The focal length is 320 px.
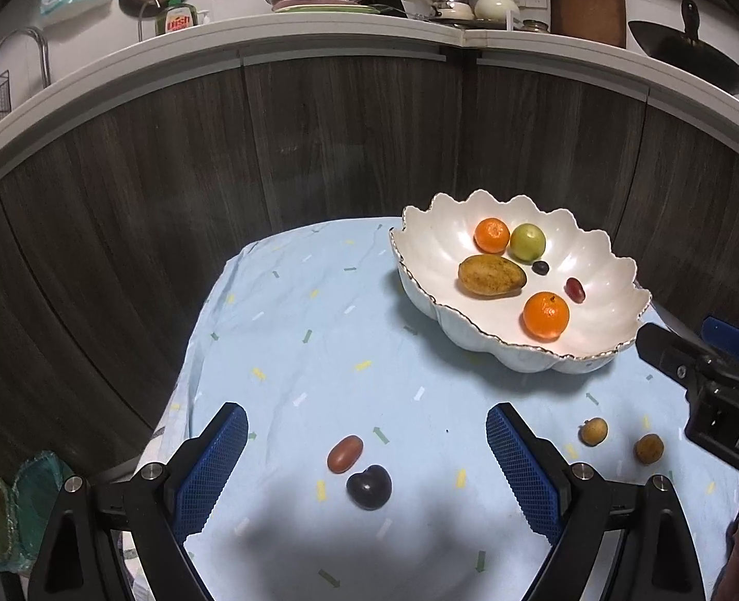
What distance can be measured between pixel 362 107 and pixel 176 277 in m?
0.414

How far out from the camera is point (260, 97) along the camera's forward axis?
14.61 inches

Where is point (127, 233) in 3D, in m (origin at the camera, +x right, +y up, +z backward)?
(-0.348, 0.102, -0.354)

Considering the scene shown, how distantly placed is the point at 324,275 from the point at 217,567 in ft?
1.038

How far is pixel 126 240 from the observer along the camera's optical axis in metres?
0.356

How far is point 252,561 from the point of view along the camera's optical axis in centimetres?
14.2

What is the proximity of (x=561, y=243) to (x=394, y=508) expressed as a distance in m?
0.371

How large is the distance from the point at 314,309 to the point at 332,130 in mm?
321

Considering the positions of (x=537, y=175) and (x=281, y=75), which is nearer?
(x=281, y=75)

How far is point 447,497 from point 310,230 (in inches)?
15.45

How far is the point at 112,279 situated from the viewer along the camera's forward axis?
36.6cm

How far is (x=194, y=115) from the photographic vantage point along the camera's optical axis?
33.1cm

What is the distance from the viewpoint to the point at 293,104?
40.6 cm

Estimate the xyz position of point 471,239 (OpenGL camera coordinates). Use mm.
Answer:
(132, 81, -395)

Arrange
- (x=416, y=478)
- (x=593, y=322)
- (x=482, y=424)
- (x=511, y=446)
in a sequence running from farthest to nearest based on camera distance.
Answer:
(x=593, y=322), (x=482, y=424), (x=416, y=478), (x=511, y=446)

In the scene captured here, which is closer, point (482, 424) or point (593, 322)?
point (482, 424)

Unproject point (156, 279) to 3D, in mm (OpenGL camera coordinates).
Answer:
(-334, 37, -417)

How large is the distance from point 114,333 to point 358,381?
0.443 meters

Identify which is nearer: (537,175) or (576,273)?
(576,273)

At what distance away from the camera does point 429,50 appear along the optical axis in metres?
0.463

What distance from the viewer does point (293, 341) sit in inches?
11.48

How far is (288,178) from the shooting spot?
0.472 meters

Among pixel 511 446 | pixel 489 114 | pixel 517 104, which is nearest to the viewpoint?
pixel 511 446
